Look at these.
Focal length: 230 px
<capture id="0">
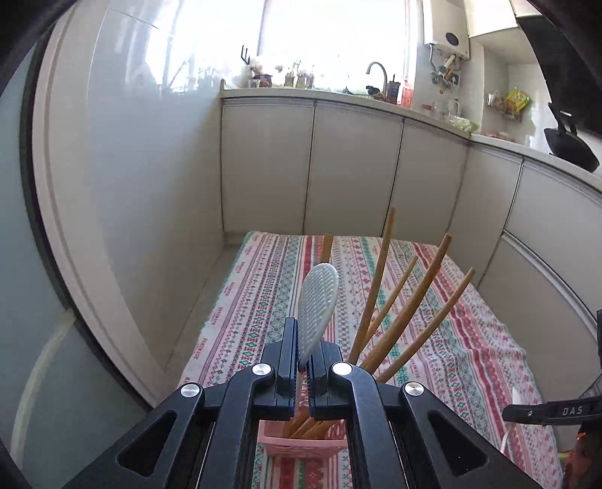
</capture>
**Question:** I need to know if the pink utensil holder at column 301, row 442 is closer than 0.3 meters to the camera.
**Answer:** Yes

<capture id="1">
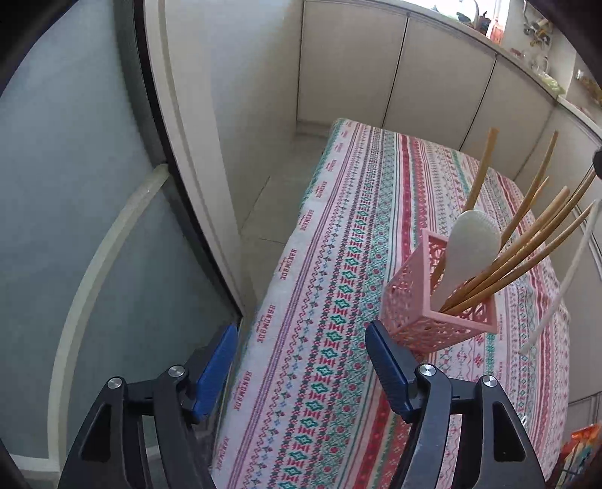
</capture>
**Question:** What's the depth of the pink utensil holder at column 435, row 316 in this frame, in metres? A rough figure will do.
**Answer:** 0.13 meters

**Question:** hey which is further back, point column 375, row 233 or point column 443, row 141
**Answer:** Point column 443, row 141

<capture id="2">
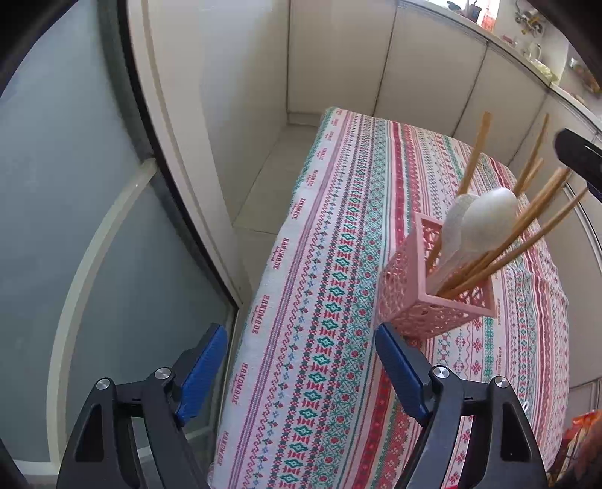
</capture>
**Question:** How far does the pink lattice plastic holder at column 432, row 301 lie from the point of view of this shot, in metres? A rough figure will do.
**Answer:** 0.13 meters

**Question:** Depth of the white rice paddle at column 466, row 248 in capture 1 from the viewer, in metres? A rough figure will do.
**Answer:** 0.15 meters

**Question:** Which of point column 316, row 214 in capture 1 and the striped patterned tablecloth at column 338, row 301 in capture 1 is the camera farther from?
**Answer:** Point column 316, row 214 in capture 1

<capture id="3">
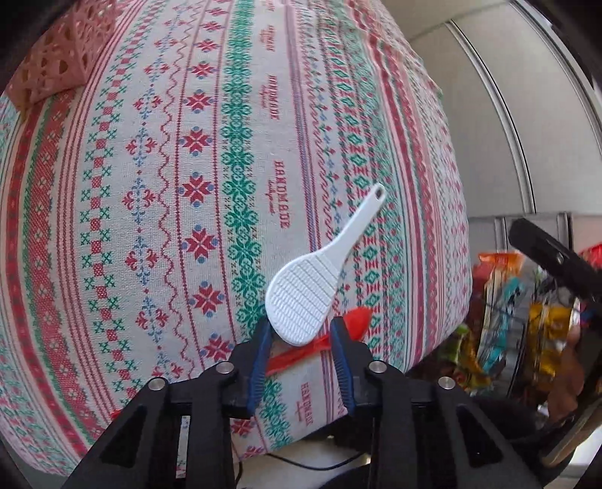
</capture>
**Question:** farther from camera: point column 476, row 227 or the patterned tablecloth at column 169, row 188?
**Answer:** Point column 476, row 227

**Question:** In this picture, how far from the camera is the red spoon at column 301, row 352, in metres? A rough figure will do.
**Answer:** 0.14 meters

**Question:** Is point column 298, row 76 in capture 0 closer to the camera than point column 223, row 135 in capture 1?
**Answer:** No

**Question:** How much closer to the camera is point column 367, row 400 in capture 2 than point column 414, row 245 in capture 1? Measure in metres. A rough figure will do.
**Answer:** 0.11 meters

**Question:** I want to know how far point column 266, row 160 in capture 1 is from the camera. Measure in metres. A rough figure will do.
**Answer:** 0.76 meters

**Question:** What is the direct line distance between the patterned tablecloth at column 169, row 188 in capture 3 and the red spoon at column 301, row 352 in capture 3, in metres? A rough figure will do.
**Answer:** 0.12 meters

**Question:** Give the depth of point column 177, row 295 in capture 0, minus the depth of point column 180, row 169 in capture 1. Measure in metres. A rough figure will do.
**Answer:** 0.49 meters

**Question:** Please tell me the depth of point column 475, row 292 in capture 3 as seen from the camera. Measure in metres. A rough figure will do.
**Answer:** 0.32 meters

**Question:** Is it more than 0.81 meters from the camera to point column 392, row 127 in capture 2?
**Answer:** No

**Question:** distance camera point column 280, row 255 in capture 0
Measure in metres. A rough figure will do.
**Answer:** 0.53 meters

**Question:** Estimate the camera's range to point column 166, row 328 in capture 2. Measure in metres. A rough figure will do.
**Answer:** 0.24 meters

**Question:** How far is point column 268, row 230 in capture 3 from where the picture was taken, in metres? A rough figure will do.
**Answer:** 0.13 meters

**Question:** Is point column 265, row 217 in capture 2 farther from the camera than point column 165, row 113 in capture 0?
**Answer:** Yes

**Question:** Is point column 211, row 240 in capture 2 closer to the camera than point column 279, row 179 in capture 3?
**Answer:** No

